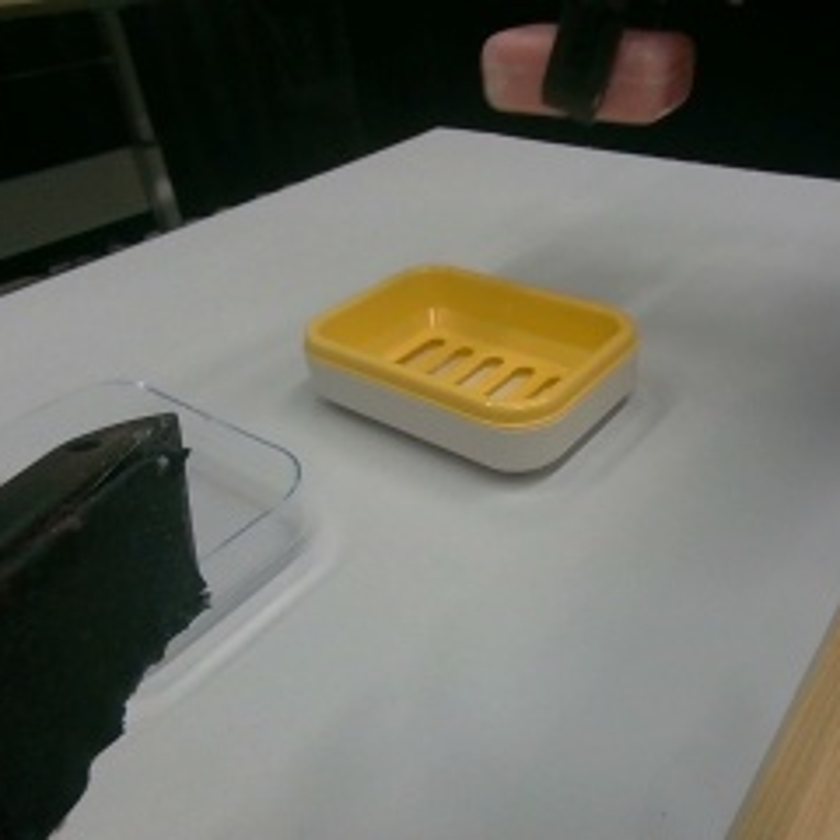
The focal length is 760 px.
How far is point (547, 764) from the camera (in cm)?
19.9
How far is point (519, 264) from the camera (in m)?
0.467
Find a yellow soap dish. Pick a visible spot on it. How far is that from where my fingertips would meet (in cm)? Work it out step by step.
Where the fingertips would meet: at (558, 470), depth ≈ 11.4 cm
Yellow soap dish: at (474, 358), depth ≈ 35.7 cm
Forward = object depth − fingertip depth = 35.7 − 11.4 = 24.3 cm
Right of the fingertips ≈ -1.9 cm
Down from the fingertips ≈ -3.6 cm
Total distance = √(forward² + right² + down²) = √(24.3² + (-1.9)² + (-3.6)²) = 24.6 cm
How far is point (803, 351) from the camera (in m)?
0.361
